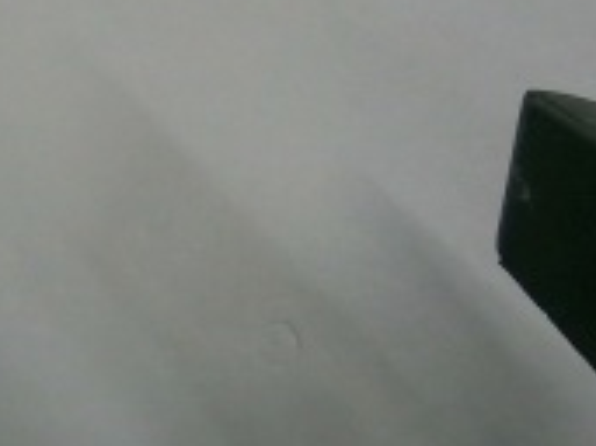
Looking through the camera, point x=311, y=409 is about 4.7 inches away.
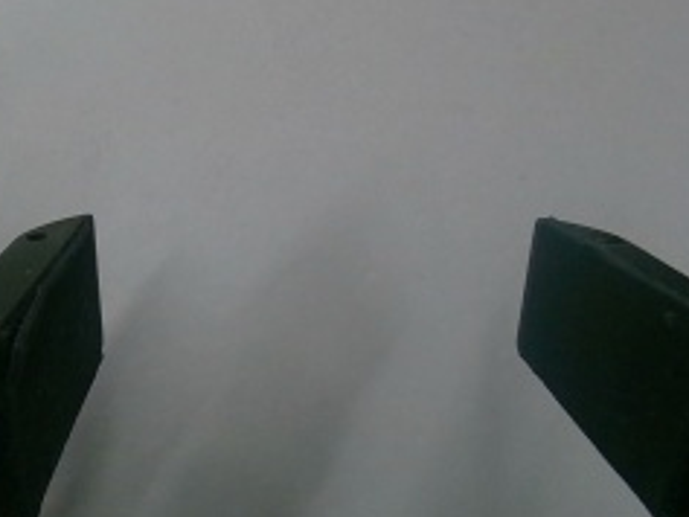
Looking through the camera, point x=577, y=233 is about 3.8 inches away.
